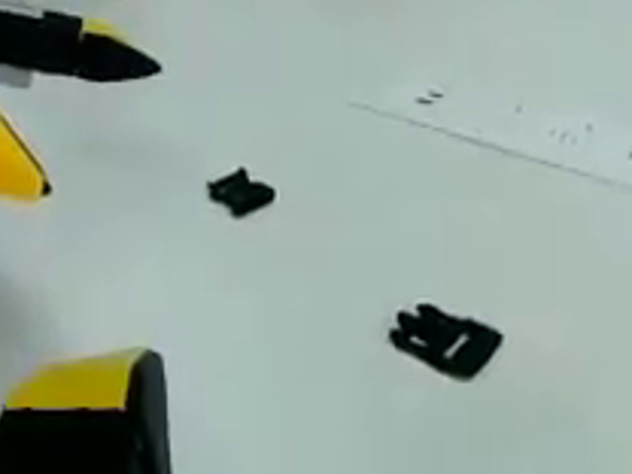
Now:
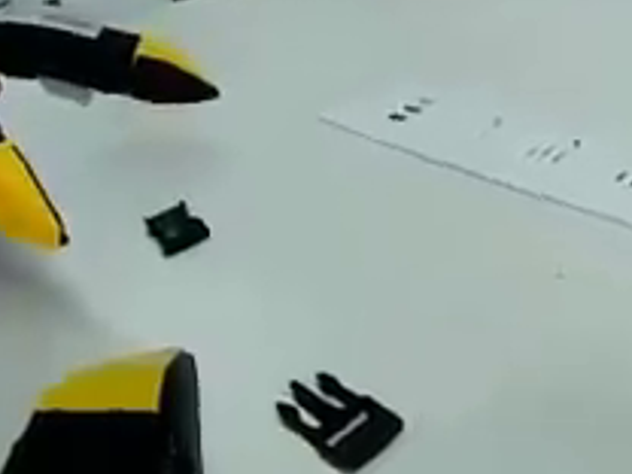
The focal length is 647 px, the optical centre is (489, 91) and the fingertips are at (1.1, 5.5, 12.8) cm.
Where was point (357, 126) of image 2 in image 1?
[386, 108]
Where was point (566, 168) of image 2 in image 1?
[583, 147]
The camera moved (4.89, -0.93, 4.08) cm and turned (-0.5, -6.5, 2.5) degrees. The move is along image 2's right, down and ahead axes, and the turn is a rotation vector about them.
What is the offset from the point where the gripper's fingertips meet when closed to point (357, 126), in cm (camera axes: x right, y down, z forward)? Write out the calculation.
In image 1: (386, 108)
Lens distortion: small
With the camera's turn undone = (386, 108) rotated by (0.5, 6.5, -2.5) degrees = (461, 105)
Shift in x = 461 - 357 = 104 px
Pixels from centre = 461 - 489 = -28 px
Depth = (focal length · move right - pixels from centre · move ahead) / shift = (647 · 4.89 - (-28) · 4.08) / 104 = (3163.83 - (-114.24)) / 104 = 3278.07 / 104 = 31.5 cm
Right of the camera = (x - centre x) · depth / focal length = (357 - 489) · 31.5 / 647 = -6.4 cm
Down from the camera = (y - centre y) · depth / focal length = (126 - 91) · 31.5 / 647 = 1.7 cm
Offset = (right, down, depth) - fingertips = (-6.4, 1.7, 31.5) - (1.1, 5.5, 12.8) = (-7.5, -3.8, 18.7) cm
Would the fingertips close on that exact spot? no
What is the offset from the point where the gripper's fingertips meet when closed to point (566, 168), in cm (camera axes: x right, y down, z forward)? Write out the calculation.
In image 1: (583, 147)
Lens distortion: small
With the camera's turn undone = (583, 147) rotated by (0.5, 6.5, -2.5) degrees = (662, 137)
Shift in x = 662 - 566 = 96 px
Pixels from centre = 662 - 489 = 173 px
Depth = (focal length · move right - pixels from centre · move ahead) / shift = (647 · 4.89 - 173 · 4.08) / 96 = (3163.83 - 705.84) / 96 = 2457.99 / 96 = 25.6 cm
Right of the camera = (x - centre x) · depth / focal length = (566 - 489) · 25.6 / 647 = 3.0 cm
Down from the camera = (y - centre y) · depth / focal length = (168 - 91) · 25.6 / 647 = 3.0 cm
Offset = (right, down, depth) - fingertips = (3.0, 3.0, 25.6) - (1.1, 5.5, 12.8) = (1.9, -2.5, 12.8) cm
Would the fingertips close on that exact spot? no
